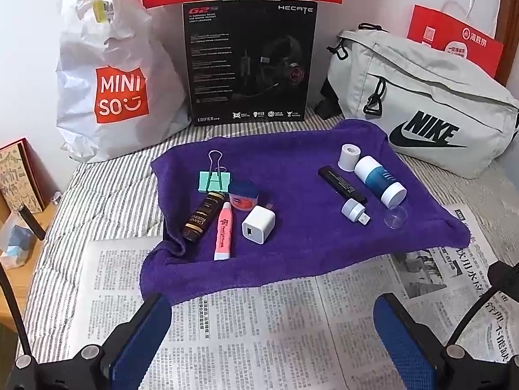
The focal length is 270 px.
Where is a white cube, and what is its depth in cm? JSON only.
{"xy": [258, 224], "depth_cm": 28.0}
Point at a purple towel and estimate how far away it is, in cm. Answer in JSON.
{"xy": [168, 273], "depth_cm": 23.2}
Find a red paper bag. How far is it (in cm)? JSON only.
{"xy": [435, 29], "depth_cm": 34.7}
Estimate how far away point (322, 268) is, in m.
0.272
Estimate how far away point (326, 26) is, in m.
0.418
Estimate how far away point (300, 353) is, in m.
0.221
